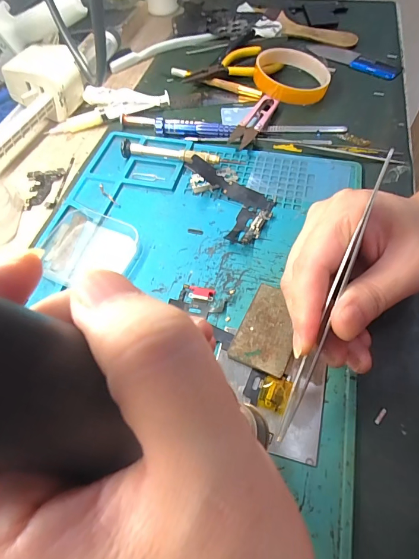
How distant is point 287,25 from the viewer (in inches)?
17.69

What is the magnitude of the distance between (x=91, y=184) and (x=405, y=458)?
30.7 centimetres

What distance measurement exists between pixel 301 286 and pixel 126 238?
6.11 inches

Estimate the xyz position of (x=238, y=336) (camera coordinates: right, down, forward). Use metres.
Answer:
(0.019, 0.037, 0.224)

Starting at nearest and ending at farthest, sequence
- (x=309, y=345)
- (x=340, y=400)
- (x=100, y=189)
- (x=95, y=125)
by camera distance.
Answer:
(x=309, y=345) → (x=340, y=400) → (x=100, y=189) → (x=95, y=125)

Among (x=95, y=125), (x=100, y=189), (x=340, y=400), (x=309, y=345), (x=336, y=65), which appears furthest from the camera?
(x=336, y=65)

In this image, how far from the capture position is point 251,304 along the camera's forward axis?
0.24 meters

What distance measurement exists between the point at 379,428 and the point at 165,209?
221 mm

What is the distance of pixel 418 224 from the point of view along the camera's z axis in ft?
0.61

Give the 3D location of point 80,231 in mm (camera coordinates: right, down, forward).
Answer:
(-105, -39, 279)

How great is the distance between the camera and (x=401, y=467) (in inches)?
7.26

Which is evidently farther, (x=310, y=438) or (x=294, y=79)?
(x=294, y=79)

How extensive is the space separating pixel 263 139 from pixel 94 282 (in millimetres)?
298

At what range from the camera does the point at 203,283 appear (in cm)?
25.2

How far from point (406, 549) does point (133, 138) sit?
36.9cm

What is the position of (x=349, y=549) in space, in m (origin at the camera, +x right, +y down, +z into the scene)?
(0.067, 0.129, 0.164)

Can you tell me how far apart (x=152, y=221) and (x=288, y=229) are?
4.40 inches

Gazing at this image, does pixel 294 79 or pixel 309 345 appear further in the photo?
pixel 294 79

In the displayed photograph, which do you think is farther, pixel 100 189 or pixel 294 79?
pixel 294 79

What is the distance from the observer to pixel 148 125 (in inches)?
14.10

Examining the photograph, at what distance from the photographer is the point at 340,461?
18.4 centimetres

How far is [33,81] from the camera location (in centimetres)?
34.8

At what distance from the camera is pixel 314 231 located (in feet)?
0.61
